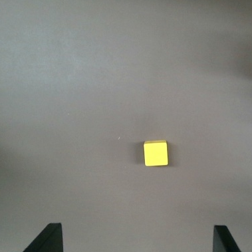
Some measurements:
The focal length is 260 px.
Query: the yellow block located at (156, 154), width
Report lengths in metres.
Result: 0.05 metres
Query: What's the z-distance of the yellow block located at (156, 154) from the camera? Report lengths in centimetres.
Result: 56 centimetres
